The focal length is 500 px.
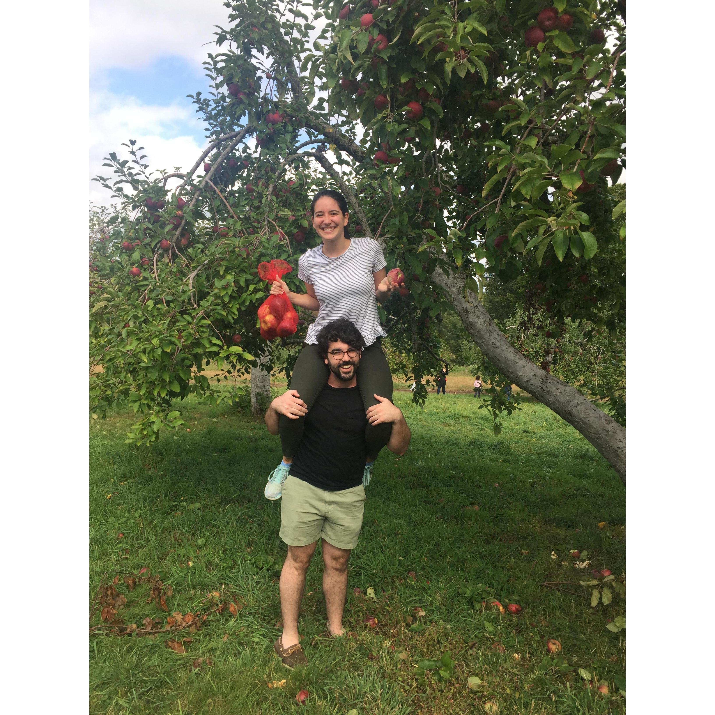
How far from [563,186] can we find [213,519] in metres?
3.85

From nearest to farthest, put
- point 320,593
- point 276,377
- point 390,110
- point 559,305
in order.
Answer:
point 390,110 → point 320,593 → point 559,305 → point 276,377

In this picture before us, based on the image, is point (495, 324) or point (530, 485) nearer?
point (495, 324)

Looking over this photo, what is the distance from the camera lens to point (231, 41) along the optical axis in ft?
12.3

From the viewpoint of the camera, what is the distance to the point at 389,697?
7.52 feet

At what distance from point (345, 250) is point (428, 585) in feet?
7.49

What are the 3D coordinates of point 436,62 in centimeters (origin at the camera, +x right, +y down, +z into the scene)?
(42, -155, 261)

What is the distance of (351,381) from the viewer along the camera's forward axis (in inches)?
95.6

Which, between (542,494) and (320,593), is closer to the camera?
(320,593)

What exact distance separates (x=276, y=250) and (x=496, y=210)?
1423mm

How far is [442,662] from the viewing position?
241cm

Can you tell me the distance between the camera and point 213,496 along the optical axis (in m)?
4.96

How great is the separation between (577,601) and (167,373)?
2.89m

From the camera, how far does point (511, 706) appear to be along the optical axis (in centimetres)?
227

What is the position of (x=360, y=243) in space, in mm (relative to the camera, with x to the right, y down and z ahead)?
(14, -560, 2449)

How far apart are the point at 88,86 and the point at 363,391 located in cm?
169

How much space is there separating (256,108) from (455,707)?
3995mm

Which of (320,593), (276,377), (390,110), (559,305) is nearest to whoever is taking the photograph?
(390,110)

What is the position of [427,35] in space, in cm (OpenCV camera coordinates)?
(29, -133, 206)

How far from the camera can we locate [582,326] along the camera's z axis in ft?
17.2

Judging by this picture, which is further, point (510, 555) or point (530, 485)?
point (530, 485)

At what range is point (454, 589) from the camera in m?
3.28

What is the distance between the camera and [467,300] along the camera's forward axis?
323 centimetres
